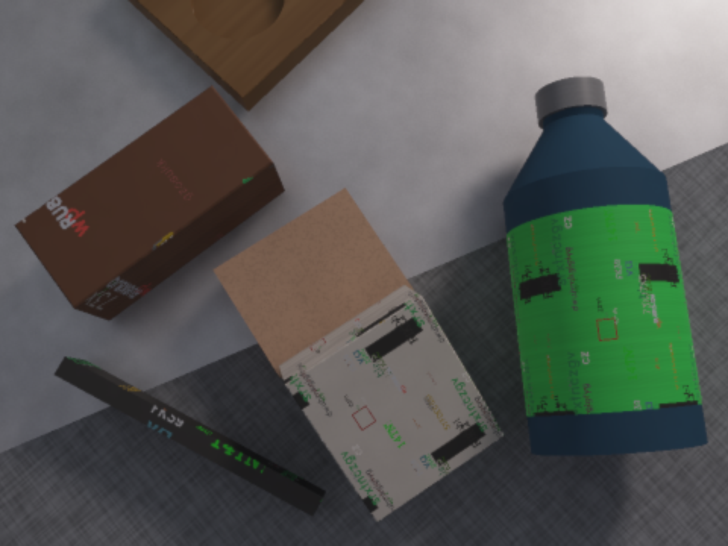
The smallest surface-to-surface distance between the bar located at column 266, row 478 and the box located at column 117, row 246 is 2 centimeters.
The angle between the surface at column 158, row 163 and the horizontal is 0 deg.
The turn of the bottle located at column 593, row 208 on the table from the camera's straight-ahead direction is 1 deg.
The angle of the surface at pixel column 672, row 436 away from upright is 72 deg.
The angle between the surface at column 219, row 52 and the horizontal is 0 deg.
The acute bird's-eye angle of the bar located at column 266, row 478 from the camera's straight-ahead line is 57 deg.
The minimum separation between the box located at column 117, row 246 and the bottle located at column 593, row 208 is 10 centimeters.
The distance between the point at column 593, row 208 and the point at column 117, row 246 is 19 centimeters.
